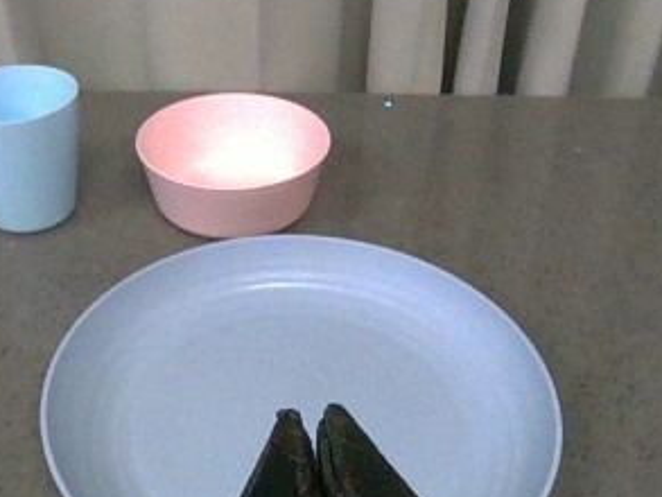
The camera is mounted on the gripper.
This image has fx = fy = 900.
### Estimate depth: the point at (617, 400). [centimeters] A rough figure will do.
46 cm

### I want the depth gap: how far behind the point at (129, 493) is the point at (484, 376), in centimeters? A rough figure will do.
7 cm

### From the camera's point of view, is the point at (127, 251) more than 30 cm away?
yes

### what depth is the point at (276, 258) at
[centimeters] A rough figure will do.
50 cm

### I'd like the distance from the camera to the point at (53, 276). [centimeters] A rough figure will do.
51 cm

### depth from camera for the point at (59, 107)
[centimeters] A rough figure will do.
50 cm

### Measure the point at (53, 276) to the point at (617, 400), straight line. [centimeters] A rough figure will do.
31 cm

